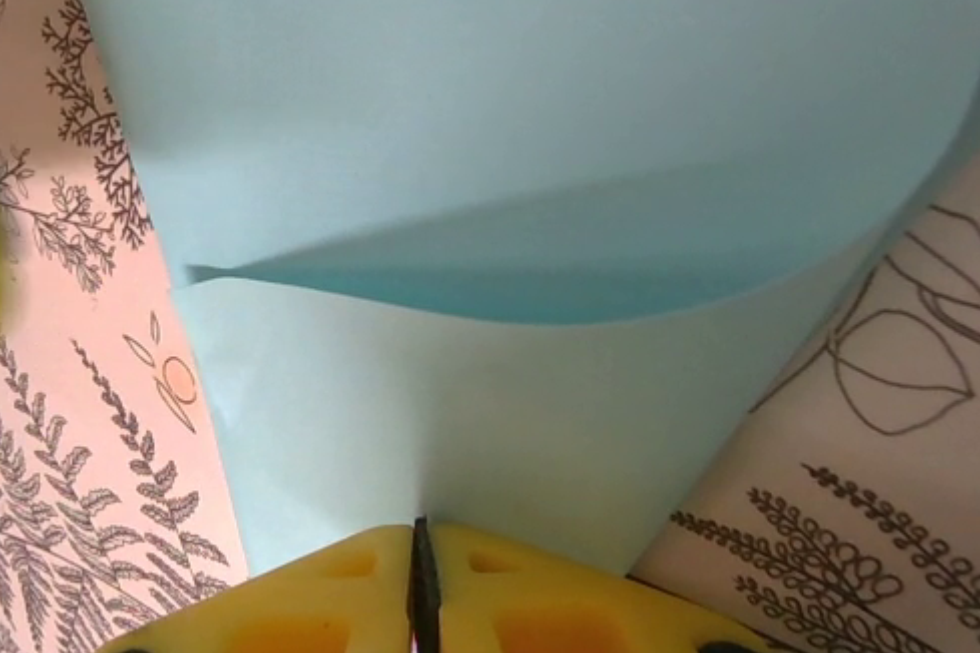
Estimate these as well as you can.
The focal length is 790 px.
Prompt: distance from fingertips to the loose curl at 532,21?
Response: Approximately 6.2 cm.

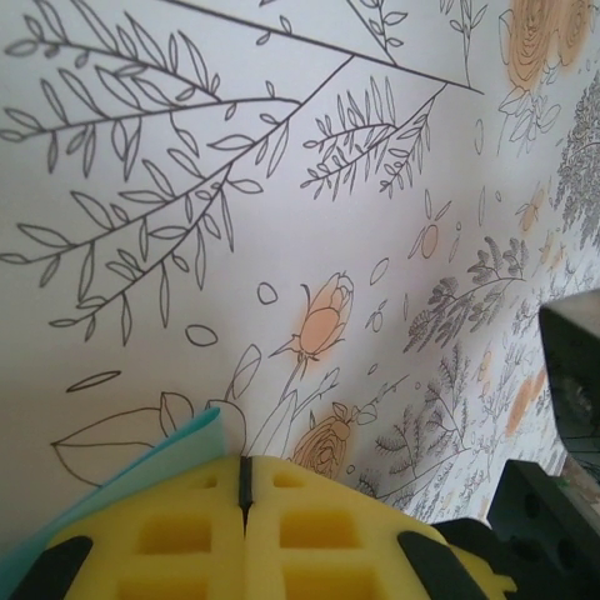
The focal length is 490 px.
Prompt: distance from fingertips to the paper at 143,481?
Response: Approximately 2.4 cm.

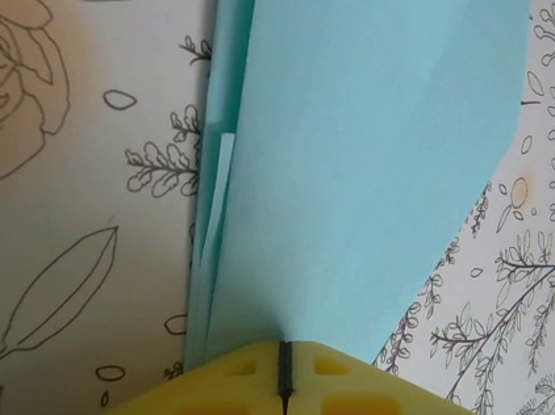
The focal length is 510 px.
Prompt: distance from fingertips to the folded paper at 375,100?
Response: Approximately 5.4 cm.

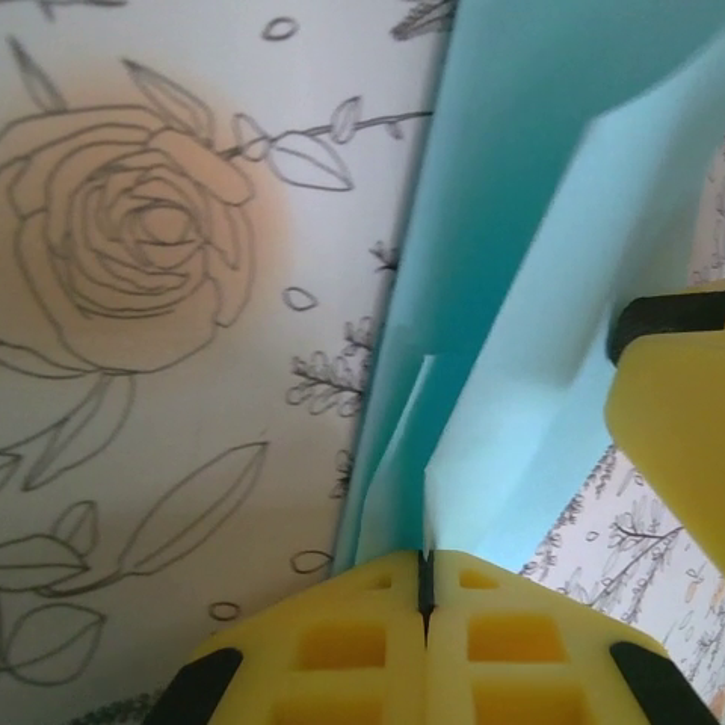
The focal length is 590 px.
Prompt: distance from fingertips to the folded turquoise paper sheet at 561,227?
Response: Approximately 6.5 cm.

